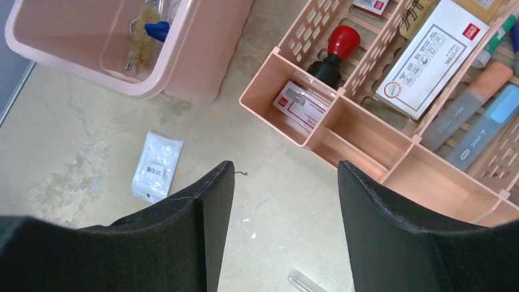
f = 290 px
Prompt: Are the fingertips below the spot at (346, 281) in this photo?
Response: no

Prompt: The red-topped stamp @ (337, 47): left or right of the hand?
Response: right

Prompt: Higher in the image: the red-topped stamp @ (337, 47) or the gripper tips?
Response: the red-topped stamp @ (337, 47)

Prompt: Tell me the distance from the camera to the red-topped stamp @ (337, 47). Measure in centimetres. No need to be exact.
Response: 34

